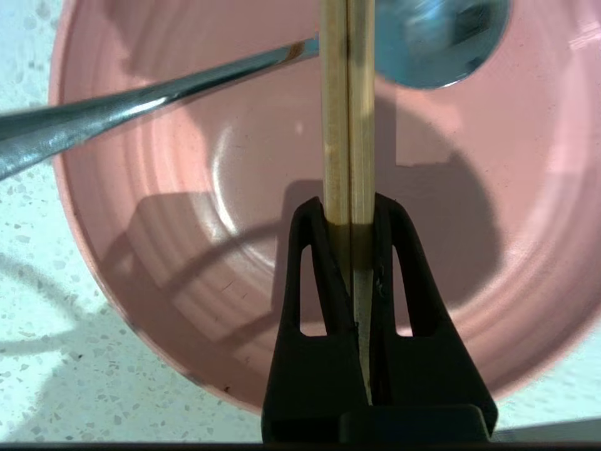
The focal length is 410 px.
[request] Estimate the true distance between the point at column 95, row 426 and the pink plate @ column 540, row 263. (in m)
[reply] Roughly 0.192 m.
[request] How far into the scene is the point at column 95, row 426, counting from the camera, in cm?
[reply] Roughly 17.2 cm.
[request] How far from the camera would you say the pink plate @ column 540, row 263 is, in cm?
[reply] Roughly 15.5 cm.
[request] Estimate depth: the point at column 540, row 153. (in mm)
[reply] Roughly 152 mm.
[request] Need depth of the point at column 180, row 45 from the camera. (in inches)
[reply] Roughly 5.8 in.
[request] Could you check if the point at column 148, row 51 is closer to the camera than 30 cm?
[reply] Yes.
